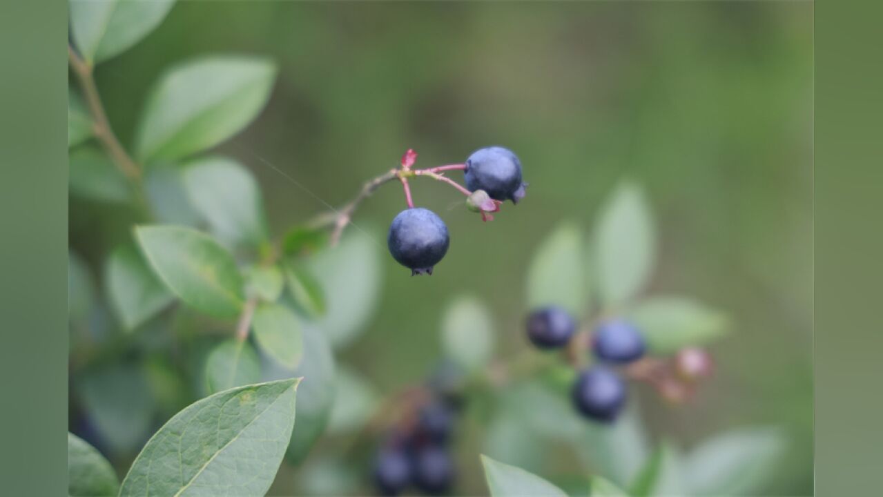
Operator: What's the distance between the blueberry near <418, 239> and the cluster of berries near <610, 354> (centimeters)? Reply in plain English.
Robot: From the blueberry near <418, 239> to the cluster of berries near <610, 354> it is 8.9cm.
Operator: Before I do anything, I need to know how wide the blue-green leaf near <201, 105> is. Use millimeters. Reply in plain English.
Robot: The blue-green leaf near <201, 105> is roughly 19mm across.
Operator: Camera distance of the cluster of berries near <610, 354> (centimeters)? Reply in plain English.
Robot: The cluster of berries near <610, 354> is at a depth of 25.8cm.
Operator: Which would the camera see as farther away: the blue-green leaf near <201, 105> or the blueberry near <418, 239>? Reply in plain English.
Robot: Between the blue-green leaf near <201, 105> and the blueberry near <418, 239>, the greater distance from the camera belongs to the blue-green leaf.
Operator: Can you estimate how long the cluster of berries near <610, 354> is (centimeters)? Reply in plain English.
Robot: In real life, the cluster of berries near <610, 354> is about 4.1cm long.
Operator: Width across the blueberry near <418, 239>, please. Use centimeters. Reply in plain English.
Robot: The width across the blueberry near <418, 239> works out to 1.1cm.
